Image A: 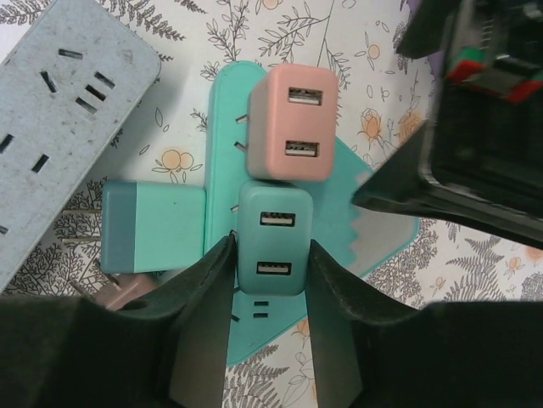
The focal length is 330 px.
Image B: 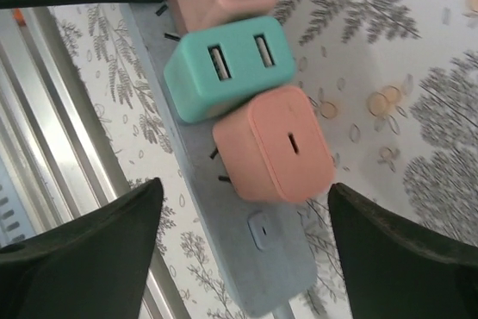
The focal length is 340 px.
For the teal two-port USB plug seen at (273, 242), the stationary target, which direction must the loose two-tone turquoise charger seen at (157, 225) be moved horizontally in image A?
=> Right.
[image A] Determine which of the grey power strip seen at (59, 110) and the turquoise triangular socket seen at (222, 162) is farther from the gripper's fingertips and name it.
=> The grey power strip.
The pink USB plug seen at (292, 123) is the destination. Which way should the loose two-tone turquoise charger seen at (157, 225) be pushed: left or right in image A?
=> Right.
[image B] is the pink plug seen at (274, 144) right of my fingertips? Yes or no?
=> Yes.
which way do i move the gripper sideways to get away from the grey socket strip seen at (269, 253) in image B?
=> Left.
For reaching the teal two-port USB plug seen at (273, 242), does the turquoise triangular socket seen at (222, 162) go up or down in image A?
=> Down.
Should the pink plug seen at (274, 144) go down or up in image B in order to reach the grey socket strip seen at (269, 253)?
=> Down.
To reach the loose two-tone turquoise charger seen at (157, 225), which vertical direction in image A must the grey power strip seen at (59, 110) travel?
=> Down.
